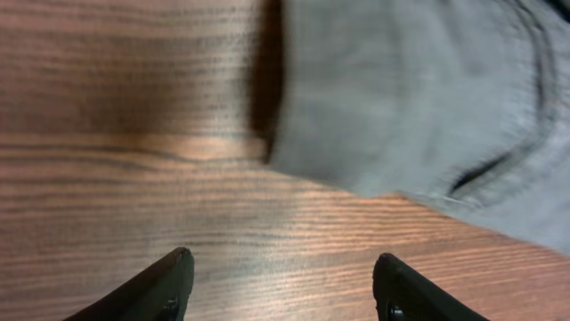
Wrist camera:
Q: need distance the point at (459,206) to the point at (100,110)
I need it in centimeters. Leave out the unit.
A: 21.5
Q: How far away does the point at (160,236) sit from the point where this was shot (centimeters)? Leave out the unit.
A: 14.2
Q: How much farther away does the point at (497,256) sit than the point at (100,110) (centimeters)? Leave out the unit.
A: 9.4
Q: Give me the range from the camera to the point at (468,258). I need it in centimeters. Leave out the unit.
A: 20.8
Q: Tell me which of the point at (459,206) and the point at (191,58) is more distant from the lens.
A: point at (459,206)
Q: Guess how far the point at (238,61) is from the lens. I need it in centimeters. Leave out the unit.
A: 13.5
